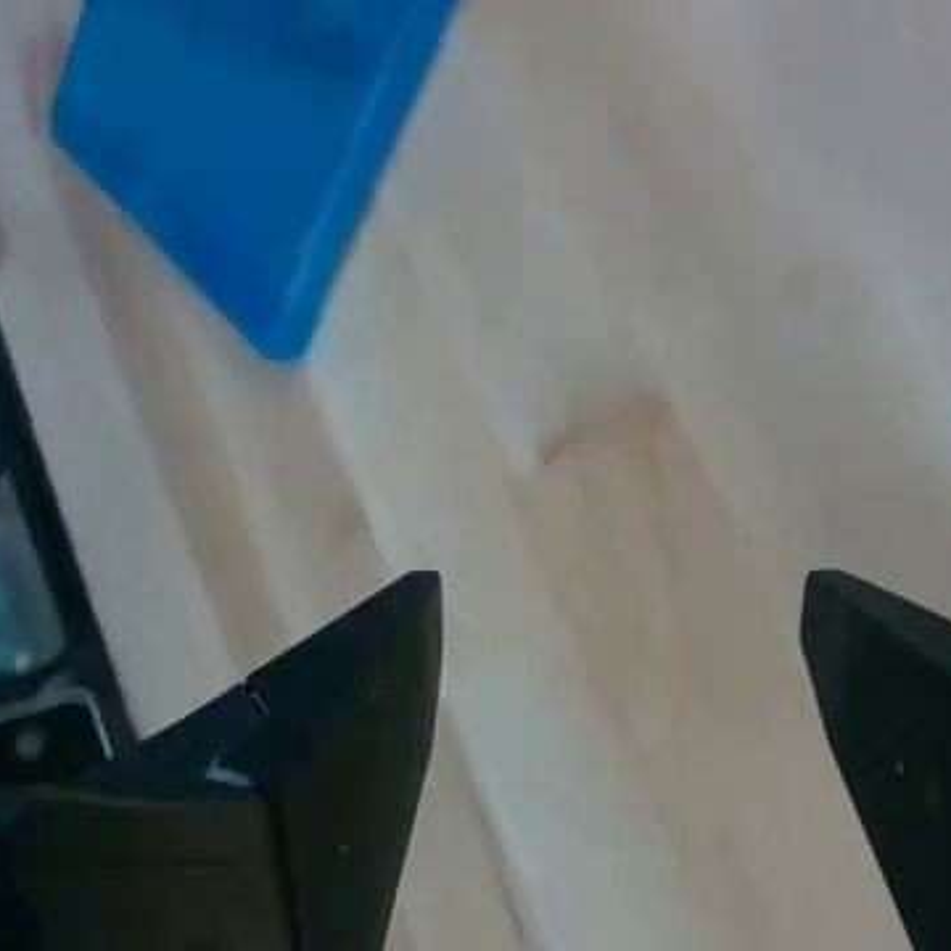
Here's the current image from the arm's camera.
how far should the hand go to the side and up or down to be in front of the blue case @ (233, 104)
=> left by 10.0 cm and up by 6.8 cm
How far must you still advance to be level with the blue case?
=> about 15.7 cm
